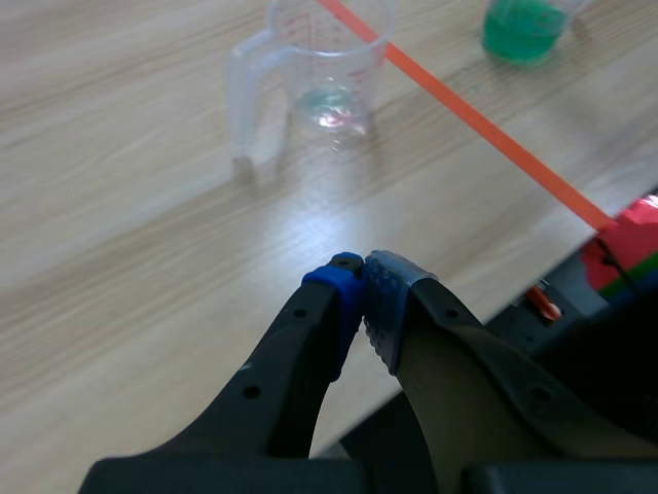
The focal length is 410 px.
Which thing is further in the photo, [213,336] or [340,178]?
[340,178]

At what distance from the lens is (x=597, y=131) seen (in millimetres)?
359

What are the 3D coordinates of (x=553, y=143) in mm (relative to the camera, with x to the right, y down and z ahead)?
(193, -97, 350)

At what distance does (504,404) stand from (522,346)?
47.4 cm

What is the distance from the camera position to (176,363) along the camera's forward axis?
0.251m

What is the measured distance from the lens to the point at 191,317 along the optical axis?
26.6 cm

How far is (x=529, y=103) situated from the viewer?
374 mm

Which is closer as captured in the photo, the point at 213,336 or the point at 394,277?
the point at 394,277

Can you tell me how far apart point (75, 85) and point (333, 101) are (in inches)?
9.93

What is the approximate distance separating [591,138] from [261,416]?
15.74 inches

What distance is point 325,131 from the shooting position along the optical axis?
34.9cm

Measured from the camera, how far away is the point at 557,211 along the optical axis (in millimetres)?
315

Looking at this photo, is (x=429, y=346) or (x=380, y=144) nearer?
(x=429, y=346)

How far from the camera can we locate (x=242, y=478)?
0.044 metres

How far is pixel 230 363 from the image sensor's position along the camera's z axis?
252 millimetres

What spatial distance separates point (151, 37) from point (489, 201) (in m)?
0.374

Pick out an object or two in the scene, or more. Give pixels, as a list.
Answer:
- clear beaker (319, 72)

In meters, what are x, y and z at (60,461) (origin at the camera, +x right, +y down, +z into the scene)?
(-0.152, 0.115, 0.224)
